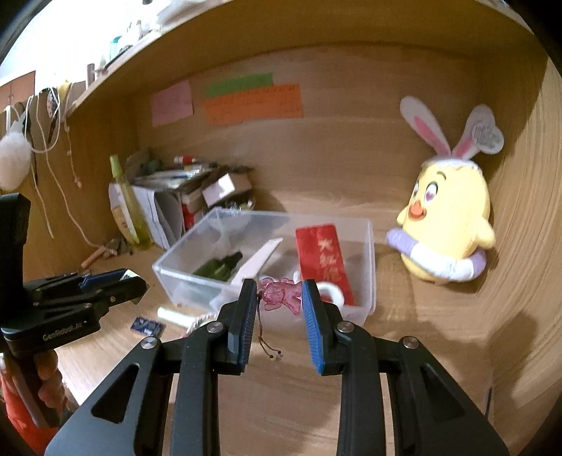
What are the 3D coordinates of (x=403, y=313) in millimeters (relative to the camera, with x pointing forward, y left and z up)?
(233, -165, -104)

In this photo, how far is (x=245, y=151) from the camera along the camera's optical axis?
413 millimetres

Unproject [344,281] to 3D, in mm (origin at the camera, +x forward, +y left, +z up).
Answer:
(245, -80, -58)

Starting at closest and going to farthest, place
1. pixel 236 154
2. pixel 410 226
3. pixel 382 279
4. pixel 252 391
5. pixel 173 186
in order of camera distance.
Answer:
pixel 252 391 < pixel 410 226 < pixel 382 279 < pixel 173 186 < pixel 236 154

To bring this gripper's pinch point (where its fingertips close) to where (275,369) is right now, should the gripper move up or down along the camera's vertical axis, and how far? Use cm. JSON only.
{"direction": "down", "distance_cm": 10.9}

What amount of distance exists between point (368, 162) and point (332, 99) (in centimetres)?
12.7

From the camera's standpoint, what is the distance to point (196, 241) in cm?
32.2

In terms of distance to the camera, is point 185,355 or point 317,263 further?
point 317,263

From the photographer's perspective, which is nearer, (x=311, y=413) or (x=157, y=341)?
(x=157, y=341)

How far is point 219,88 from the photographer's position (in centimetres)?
35.3

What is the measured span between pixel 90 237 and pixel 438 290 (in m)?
0.73

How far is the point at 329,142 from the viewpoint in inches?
13.66

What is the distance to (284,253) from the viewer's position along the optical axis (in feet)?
1.20

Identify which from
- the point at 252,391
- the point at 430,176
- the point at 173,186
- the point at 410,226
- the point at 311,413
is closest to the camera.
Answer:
the point at 311,413

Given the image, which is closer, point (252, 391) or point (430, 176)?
point (252, 391)

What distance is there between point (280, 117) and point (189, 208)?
0.24m

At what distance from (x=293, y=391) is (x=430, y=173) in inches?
12.11

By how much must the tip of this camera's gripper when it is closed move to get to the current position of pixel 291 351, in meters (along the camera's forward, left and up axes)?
(0.088, -0.015, -0.096)

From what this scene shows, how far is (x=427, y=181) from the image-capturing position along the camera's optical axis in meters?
0.23

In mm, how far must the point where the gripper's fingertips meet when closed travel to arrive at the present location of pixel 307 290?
28

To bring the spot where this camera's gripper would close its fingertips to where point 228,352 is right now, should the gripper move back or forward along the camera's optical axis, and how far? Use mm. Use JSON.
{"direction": "back", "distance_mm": 60}

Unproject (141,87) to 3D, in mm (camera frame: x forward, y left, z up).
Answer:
(371, 338, 365)

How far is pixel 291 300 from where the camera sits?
0.12 meters

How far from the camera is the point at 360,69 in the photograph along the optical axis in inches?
10.08

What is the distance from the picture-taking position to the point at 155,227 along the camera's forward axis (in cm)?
38.8

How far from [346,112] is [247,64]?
0.20 metres

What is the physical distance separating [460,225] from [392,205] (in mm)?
178
